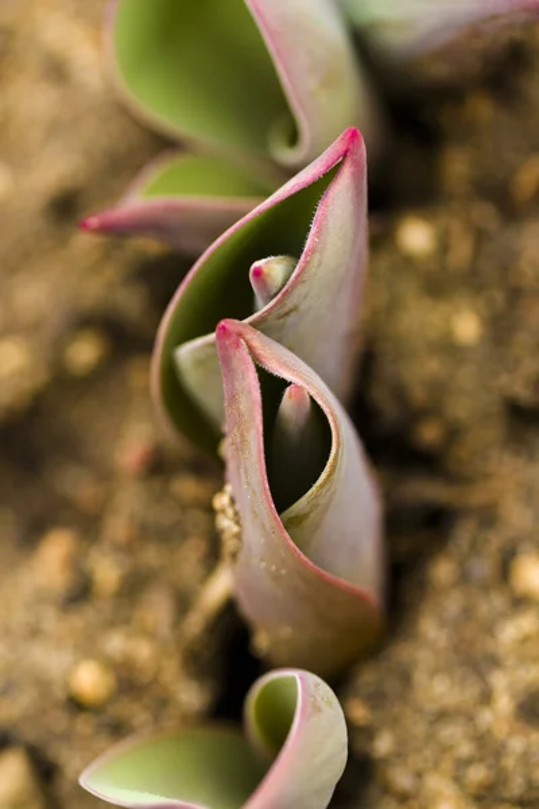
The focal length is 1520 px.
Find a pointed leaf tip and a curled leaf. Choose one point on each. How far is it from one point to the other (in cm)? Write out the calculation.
Pointed leaf tip: pixel (233, 761), depth ≈ 17.7 cm
Curled leaf: pixel (306, 526), depth ≈ 16.1 cm
Offset in the image plane ≈ 3.0 cm
Depth offset = 17.7 - 16.1 = 1.6 cm
Distance = sqrt(offset in the image plane^2 + depth offset^2) = sqrt(3.0^2 + 1.6^2) = 3.4 cm
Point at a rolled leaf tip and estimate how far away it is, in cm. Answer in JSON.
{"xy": [270, 278], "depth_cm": 15.8}
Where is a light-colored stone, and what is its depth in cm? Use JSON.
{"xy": [85, 352], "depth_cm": 21.0}
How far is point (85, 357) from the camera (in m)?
0.21
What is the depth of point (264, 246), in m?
0.17
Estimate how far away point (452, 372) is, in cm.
19.5
